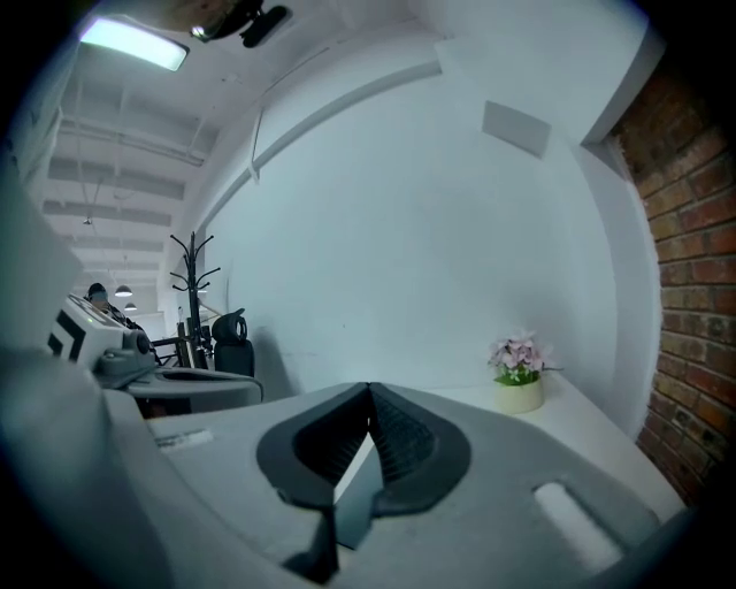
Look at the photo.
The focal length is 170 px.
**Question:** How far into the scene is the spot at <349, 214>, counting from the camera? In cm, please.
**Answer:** 68.9 cm

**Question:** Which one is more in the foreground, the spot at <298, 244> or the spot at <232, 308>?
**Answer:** the spot at <298, 244>

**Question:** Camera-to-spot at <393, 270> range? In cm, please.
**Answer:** 61.2 cm

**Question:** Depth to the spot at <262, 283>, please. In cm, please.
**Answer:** 93.1 cm

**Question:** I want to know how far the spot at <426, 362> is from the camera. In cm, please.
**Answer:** 56.4 cm

